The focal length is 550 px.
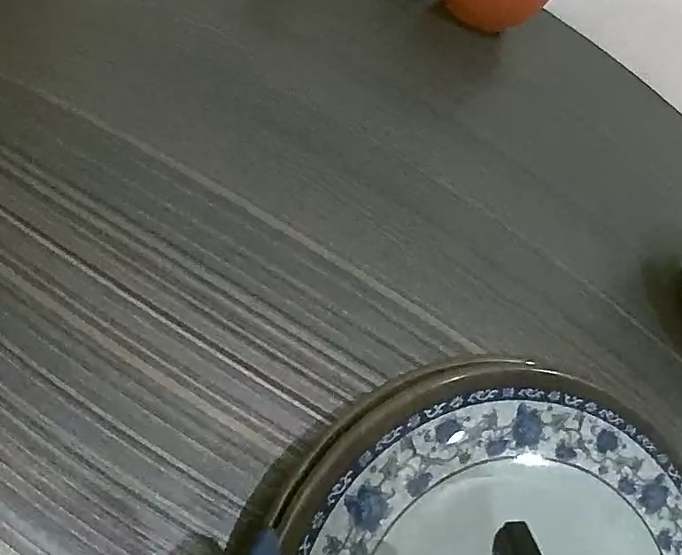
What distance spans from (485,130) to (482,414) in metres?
0.179

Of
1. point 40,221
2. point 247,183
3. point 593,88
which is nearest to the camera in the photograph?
point 40,221

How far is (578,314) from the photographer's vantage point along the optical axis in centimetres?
24.0

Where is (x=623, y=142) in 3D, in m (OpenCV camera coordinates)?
(0.195, -0.105, 0.345)

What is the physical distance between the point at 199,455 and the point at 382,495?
2.29 inches

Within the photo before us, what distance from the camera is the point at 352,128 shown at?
257mm

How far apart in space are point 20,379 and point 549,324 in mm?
212

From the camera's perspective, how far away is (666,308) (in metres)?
0.267

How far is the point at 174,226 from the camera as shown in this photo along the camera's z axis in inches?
7.92

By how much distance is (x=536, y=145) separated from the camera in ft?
0.982

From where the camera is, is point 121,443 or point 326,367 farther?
point 326,367

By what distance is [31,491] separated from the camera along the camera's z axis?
0.138 m

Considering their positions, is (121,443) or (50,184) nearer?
(121,443)

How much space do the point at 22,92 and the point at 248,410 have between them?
0.187m

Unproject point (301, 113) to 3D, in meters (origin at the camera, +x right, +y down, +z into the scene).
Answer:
(-0.019, -0.078, 0.253)

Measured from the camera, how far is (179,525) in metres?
0.147

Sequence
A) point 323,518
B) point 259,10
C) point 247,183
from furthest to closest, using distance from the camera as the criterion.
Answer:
point 259,10, point 247,183, point 323,518

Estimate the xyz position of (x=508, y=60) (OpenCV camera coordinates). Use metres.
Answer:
(0.111, -0.155, 0.347)

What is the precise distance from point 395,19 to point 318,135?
0.139 metres

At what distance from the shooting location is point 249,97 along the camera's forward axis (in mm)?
249

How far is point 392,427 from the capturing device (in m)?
0.154

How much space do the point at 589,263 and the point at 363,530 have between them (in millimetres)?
187

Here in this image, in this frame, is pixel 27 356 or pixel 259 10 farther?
pixel 259 10
